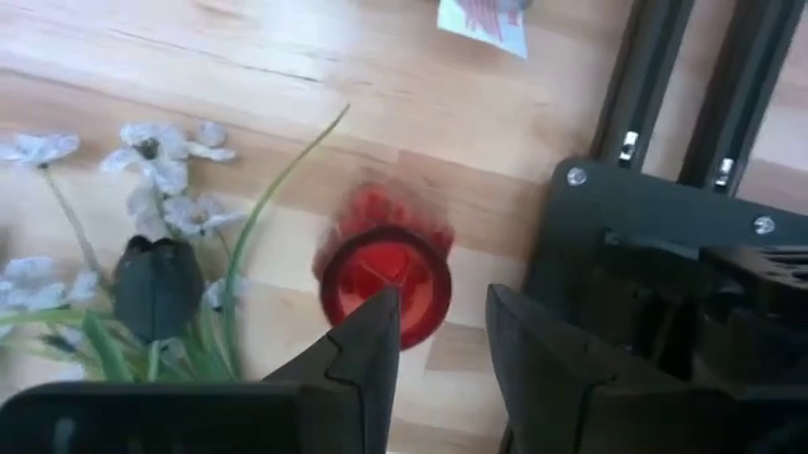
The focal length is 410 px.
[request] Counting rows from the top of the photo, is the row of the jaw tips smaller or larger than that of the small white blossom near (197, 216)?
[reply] Larger
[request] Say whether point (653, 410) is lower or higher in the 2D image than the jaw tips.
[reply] Lower
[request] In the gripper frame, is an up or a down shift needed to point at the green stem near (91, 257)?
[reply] Down
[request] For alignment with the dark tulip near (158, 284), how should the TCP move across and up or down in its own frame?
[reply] Left 0.117 metres, down 0.028 metres
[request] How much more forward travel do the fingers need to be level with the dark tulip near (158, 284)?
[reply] 0.059 metres
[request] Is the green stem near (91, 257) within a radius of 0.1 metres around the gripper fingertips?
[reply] No
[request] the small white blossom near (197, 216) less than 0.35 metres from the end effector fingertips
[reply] Yes
